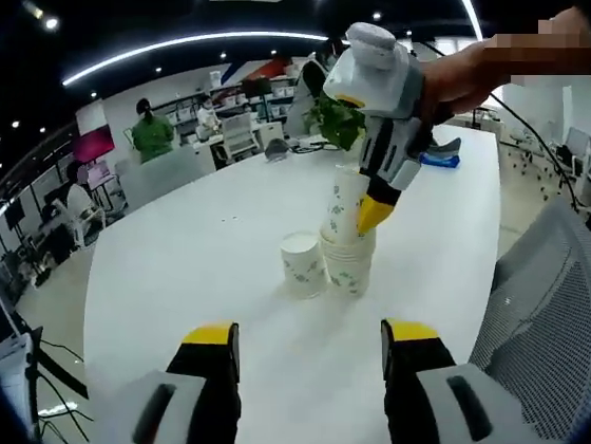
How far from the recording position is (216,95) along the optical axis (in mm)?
4330

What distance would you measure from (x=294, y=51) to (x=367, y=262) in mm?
6613

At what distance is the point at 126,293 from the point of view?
0.40m

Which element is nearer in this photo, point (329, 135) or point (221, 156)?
point (329, 135)

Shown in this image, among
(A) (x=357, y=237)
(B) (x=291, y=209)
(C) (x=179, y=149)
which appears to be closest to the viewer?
(A) (x=357, y=237)

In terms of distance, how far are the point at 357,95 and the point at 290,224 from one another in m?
0.39

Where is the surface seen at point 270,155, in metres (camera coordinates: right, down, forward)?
(-0.122, -0.318, 1.045)

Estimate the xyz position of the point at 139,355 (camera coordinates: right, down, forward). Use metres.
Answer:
(-0.265, 0.223, 0.254)

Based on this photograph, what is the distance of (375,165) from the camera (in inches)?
9.07

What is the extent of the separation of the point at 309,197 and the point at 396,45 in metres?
0.52

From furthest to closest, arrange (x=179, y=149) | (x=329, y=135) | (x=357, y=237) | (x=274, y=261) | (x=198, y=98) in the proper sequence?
(x=198, y=98) > (x=179, y=149) > (x=329, y=135) > (x=274, y=261) > (x=357, y=237)

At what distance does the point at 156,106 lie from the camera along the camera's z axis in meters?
3.49

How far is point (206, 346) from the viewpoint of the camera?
82 mm

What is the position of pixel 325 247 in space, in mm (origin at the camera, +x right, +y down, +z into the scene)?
(38, 33, 281)

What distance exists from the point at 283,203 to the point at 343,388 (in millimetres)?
507

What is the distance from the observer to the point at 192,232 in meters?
0.59

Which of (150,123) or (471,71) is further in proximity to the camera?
(150,123)

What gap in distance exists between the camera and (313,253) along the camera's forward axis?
0.30 meters

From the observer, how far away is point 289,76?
5.20 m

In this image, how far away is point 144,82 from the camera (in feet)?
10.57

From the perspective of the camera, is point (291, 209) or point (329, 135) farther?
point (329, 135)

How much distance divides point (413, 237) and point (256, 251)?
32.1 centimetres

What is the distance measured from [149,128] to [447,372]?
8.348ft
